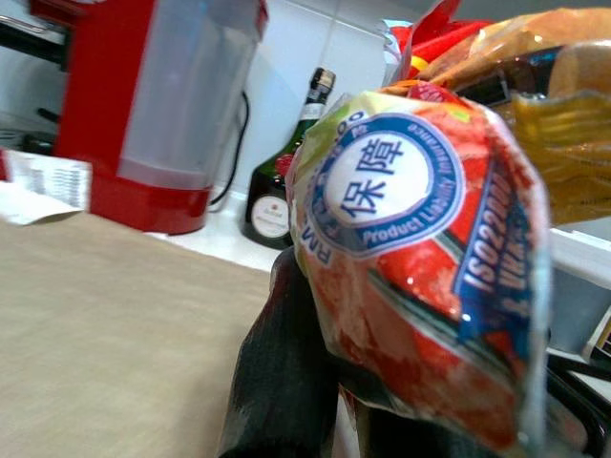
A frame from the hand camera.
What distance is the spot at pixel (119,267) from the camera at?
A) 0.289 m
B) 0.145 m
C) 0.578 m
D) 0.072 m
A

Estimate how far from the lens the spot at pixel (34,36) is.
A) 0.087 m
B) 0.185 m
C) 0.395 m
C

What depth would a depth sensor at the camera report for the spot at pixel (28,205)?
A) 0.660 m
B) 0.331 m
B

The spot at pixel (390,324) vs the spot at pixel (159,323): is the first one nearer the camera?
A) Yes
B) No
A

